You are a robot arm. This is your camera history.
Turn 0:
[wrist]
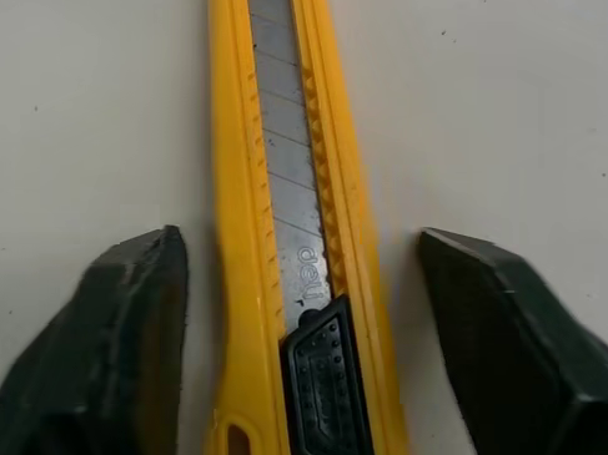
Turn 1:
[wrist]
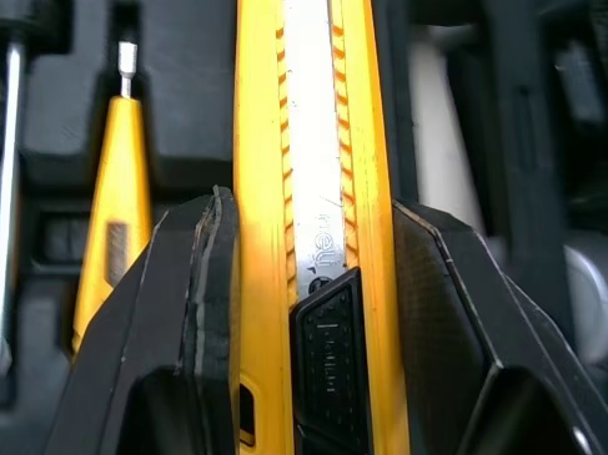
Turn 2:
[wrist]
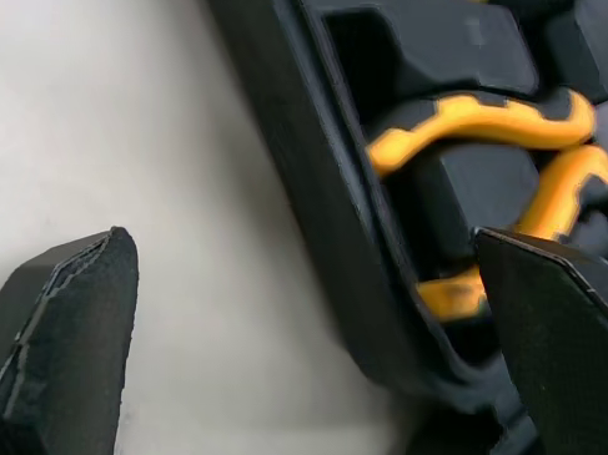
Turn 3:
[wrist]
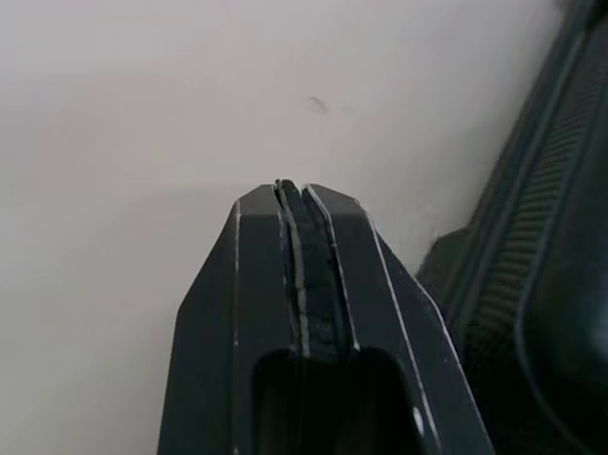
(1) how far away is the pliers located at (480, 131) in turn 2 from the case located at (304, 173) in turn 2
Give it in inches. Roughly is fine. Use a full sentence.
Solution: The vector from the case located at (304, 173) in turn 2 to the pliers located at (480, 131) in turn 2 has a length of 2 inches.
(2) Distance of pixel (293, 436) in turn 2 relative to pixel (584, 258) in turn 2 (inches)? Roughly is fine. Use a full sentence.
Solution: A string stretched from pixel (584, 258) in turn 2 to pixel (293, 436) in turn 2 would measure 3 inches.
